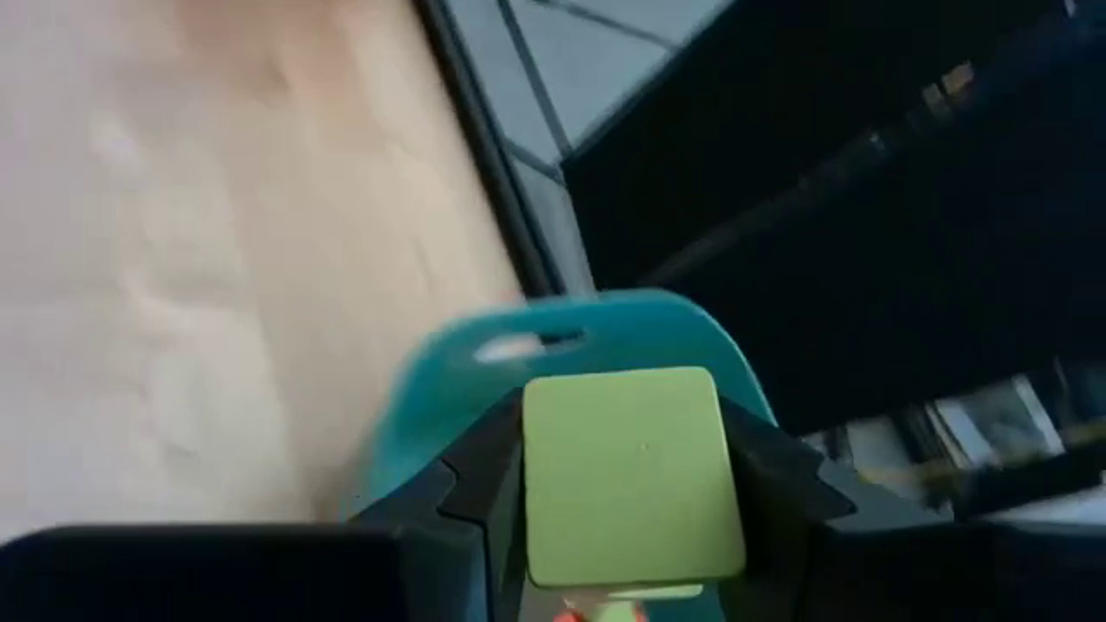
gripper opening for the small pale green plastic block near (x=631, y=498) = 0.030 m
